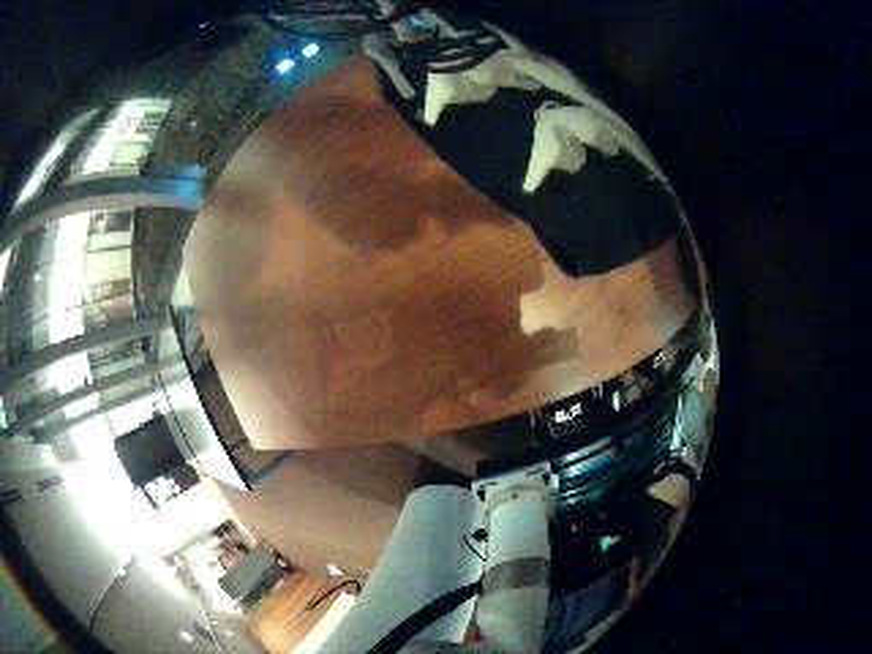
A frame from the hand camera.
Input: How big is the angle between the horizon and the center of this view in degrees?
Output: 81 deg
